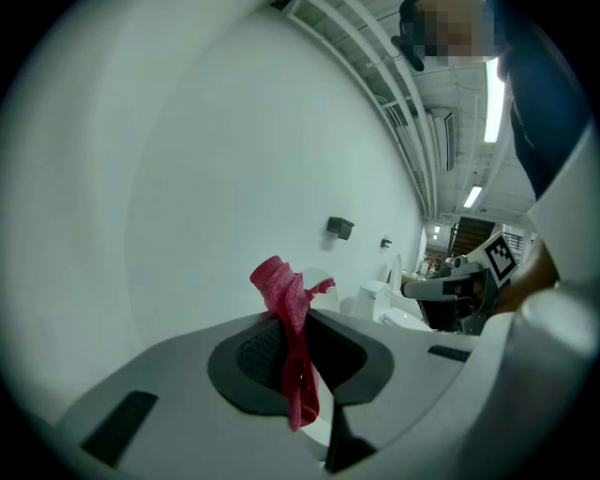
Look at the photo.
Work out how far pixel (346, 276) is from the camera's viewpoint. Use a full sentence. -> From the viewpoint of this photo, pixel (346, 276) is 1208 mm away.
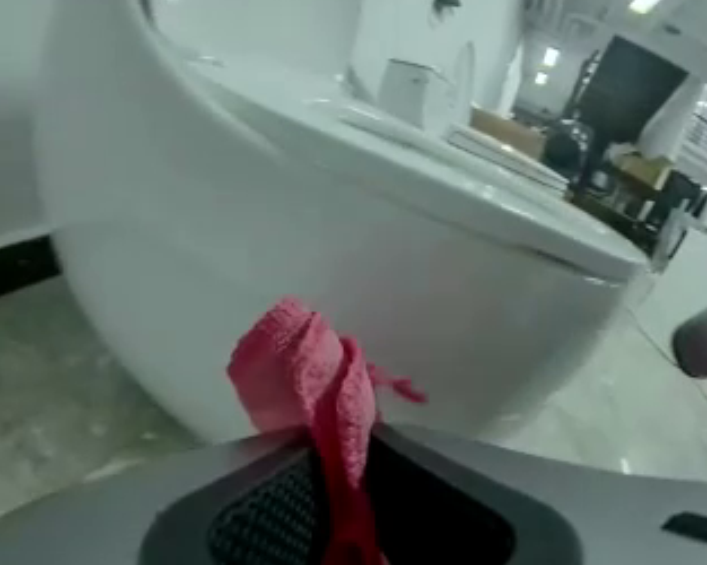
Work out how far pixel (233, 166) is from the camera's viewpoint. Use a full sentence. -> From the viewpoint of this photo, pixel (233, 166) is 175 mm away.
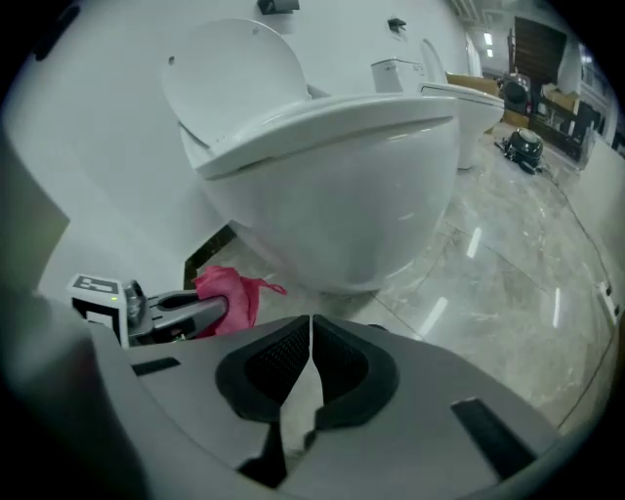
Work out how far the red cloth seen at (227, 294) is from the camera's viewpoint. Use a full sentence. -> From the viewpoint of this photo, the red cloth seen at (227, 294) is 187 mm away.
